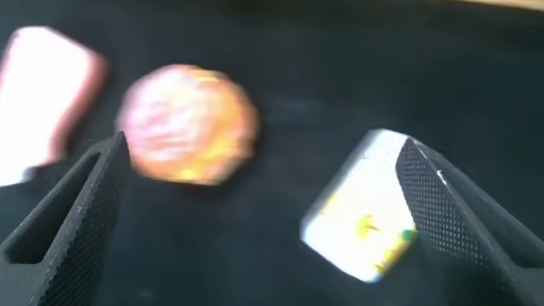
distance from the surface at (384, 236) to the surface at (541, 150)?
~12.0 centimetres.
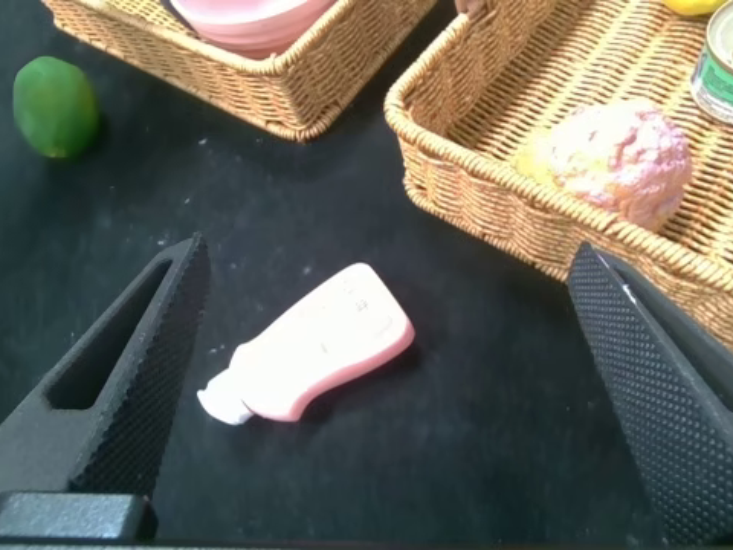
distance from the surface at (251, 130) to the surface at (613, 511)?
~33.3 centimetres.
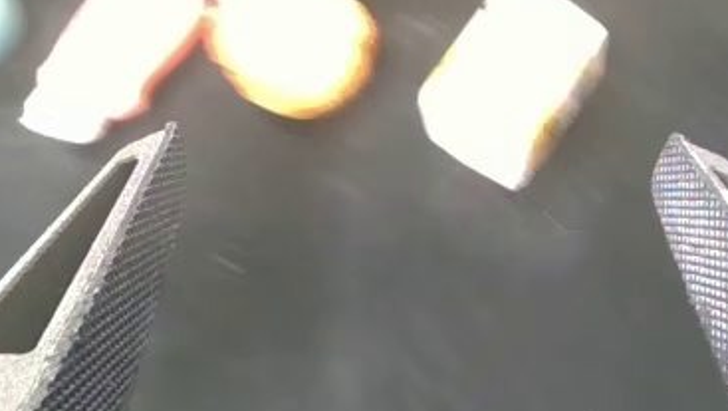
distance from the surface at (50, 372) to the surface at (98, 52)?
~33.9 centimetres.
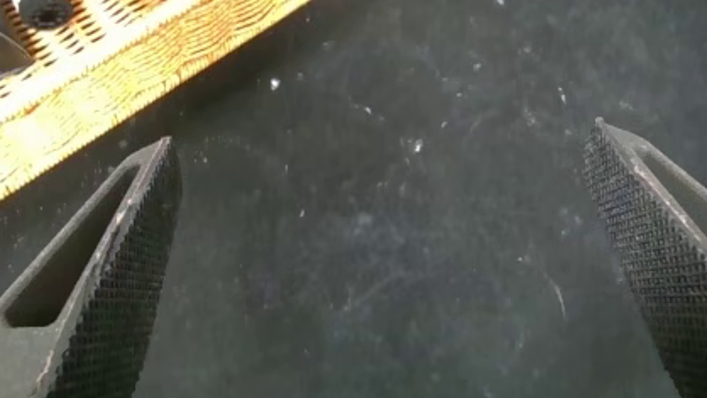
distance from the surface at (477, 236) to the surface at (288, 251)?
~10.6 centimetres.
